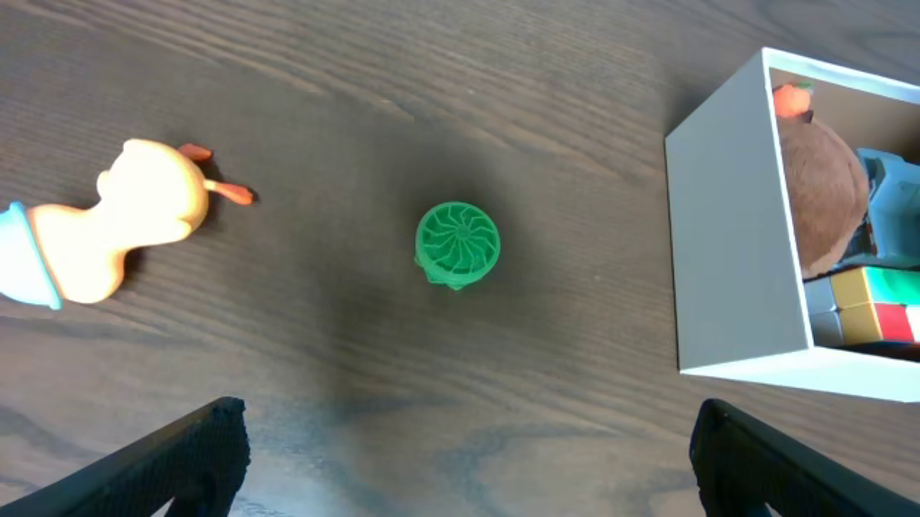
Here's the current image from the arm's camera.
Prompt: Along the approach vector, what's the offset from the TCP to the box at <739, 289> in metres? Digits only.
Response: 0.162

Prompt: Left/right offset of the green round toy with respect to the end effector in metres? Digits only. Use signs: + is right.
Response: -0.003

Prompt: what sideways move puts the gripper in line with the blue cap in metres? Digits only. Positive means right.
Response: -0.205

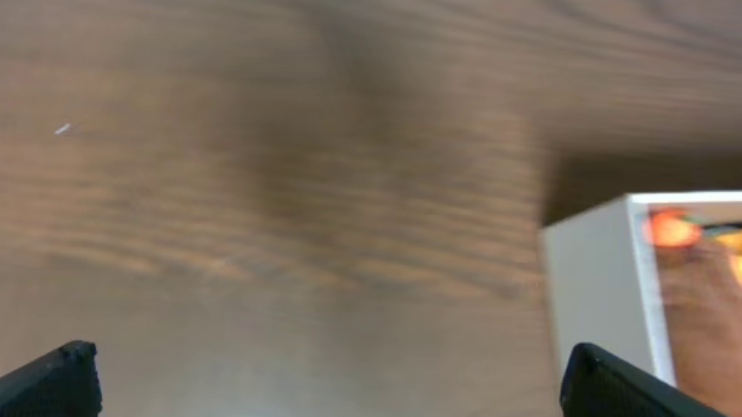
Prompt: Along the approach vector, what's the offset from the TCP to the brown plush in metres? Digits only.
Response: 0.107

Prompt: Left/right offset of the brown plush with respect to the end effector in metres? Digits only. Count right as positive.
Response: 0.194

